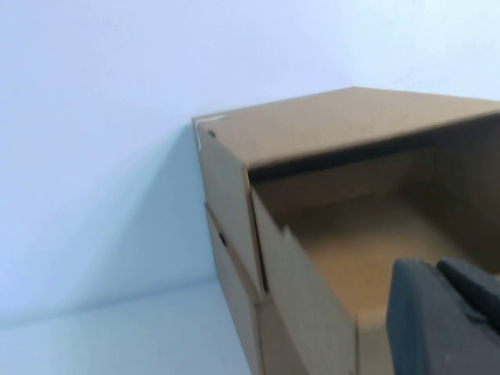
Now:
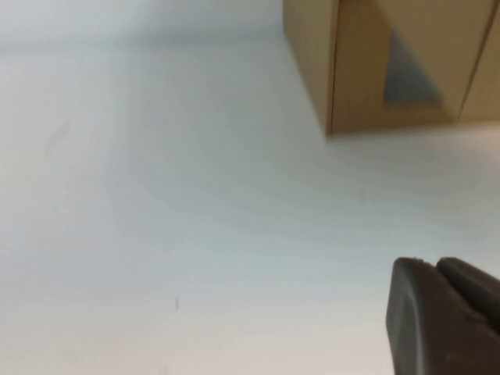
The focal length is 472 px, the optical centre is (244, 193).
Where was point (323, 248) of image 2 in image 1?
out of view
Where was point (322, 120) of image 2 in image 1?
out of view
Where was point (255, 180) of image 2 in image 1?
out of view
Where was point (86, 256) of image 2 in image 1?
out of view
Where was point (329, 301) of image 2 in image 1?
out of view
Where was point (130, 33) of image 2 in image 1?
[69, 315]
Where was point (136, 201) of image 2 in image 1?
out of view
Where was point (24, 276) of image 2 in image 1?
out of view
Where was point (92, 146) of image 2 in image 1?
out of view
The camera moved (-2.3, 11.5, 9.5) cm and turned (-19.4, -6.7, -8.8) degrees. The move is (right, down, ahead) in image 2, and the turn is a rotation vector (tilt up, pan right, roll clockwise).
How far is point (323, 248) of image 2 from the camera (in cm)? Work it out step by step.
Same point in image 1: out of view, so can't triangulate
Estimated depth ~ 32.1 cm
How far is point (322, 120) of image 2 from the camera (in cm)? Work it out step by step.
Same point in image 1: out of view, so can't triangulate
Estimated depth ~ 45.0 cm
